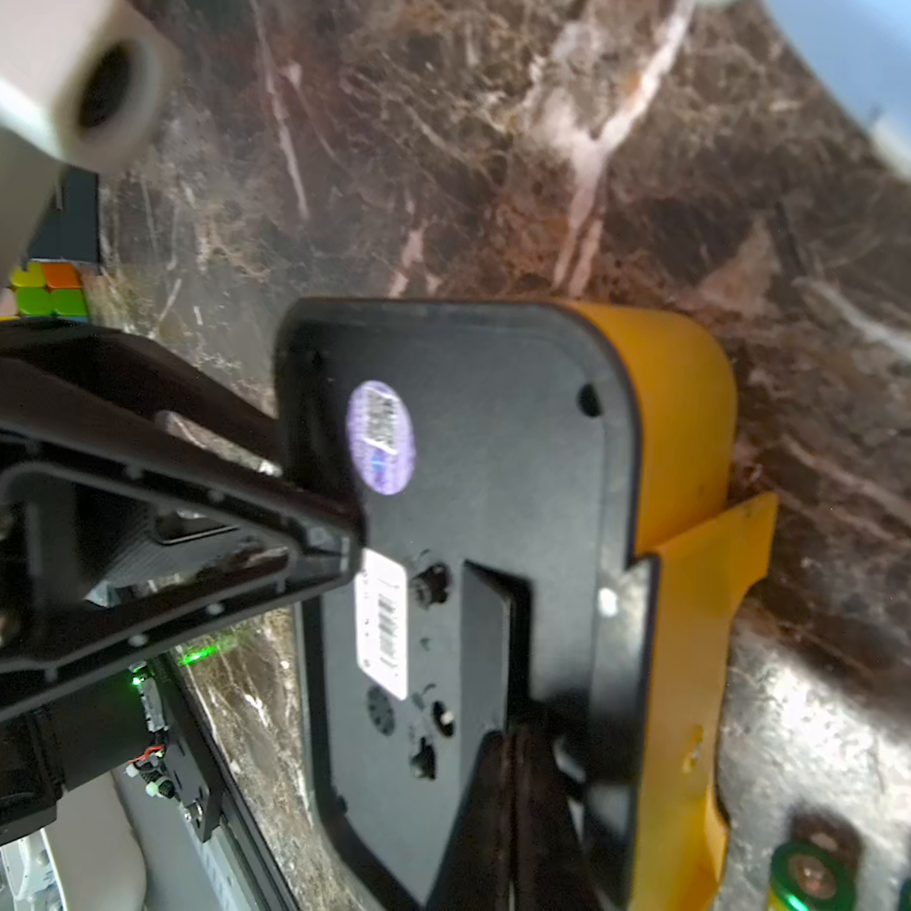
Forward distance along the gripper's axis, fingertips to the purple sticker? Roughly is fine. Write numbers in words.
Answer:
four centimetres
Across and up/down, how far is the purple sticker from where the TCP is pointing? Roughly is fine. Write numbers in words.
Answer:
three centimetres to the left; four centimetres up
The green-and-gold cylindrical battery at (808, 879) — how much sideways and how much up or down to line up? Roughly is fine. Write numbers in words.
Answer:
five centimetres to the right; two centimetres down
